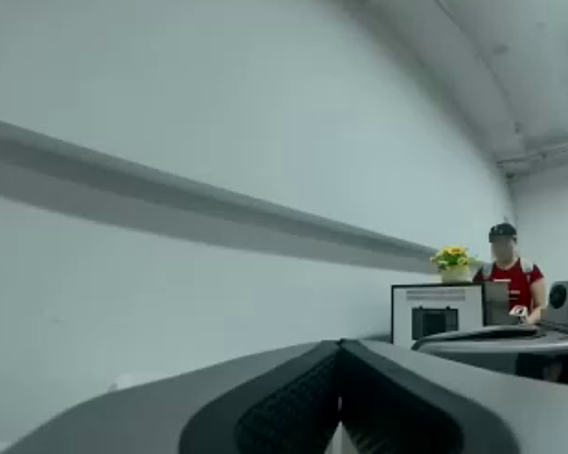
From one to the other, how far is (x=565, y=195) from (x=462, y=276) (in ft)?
13.327

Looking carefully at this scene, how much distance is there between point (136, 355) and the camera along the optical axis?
0.796m

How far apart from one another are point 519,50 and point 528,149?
1864mm

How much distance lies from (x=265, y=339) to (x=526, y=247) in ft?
14.780

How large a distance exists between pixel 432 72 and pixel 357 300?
2.272m

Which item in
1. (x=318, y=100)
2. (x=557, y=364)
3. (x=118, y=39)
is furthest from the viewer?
(x=318, y=100)

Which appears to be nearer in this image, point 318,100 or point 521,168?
point 318,100

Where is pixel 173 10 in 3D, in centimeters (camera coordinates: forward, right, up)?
(77.8, -40.7, 71.6)

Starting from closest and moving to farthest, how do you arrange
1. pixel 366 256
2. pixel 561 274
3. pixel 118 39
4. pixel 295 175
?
pixel 118 39 → pixel 295 175 → pixel 366 256 → pixel 561 274

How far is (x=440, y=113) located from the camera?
206.9 cm

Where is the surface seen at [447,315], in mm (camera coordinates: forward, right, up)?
(927, 607, -353)

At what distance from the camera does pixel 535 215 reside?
3.303 metres

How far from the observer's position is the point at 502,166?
3.398m

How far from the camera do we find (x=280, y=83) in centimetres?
102.7

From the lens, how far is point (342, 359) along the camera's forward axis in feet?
0.361

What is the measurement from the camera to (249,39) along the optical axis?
955mm

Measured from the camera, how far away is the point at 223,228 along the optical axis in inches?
39.66

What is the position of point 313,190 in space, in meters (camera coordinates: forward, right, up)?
(1.060, 0.111, 0.141)

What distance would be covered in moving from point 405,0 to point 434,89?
86.1 centimetres

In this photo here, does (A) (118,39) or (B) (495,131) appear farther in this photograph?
(B) (495,131)

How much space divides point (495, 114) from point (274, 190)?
10.179 ft

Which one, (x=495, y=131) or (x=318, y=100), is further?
(x=495, y=131)

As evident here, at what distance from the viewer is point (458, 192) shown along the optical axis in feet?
6.702
